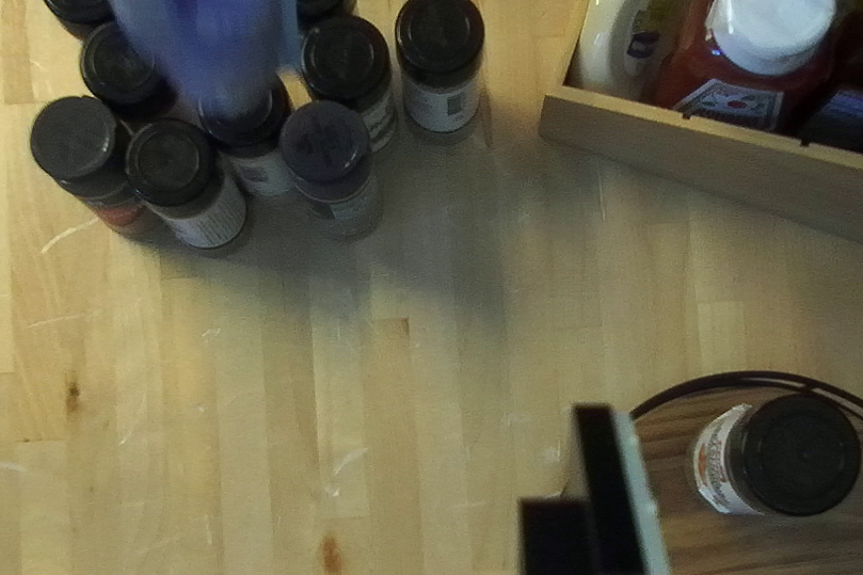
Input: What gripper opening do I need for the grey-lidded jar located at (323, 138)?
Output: 0.040m
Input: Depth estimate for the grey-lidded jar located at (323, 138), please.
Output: 0.542m
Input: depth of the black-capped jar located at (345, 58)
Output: 0.550m
